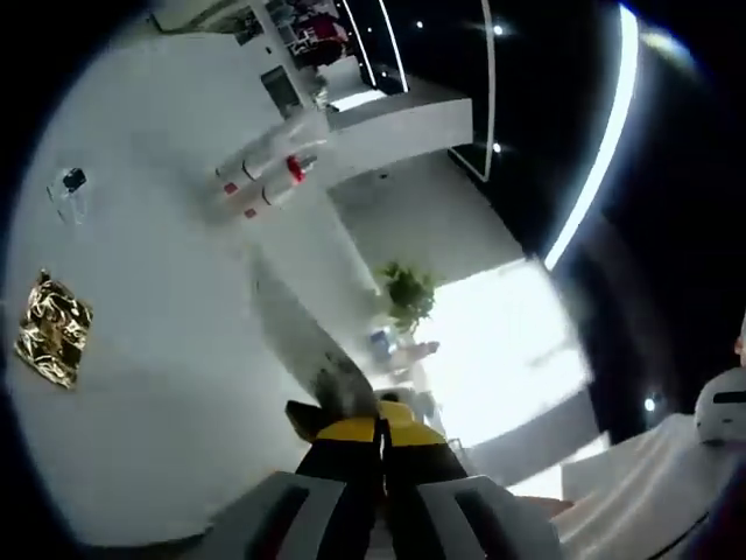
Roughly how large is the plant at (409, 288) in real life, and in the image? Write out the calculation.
Real size ≈ 28.9 cm
Edge pixels: (405, 267), (417, 324)
Apparent size = sqrt((417 - 405)^2 + (324 - 267)^2) = 58 px
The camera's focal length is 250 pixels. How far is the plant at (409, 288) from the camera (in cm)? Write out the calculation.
Distance = focal length * real size / apparent size = 250 * 28.9 / 58 = 124.6 cm
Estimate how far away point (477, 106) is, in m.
2.106
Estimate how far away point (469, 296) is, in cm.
247.8
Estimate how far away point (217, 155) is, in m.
0.277
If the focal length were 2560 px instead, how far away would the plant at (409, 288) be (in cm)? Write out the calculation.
Distance = focal length * real size / apparent size = 2560 * 28.9 / 58 = 1275.6 cm
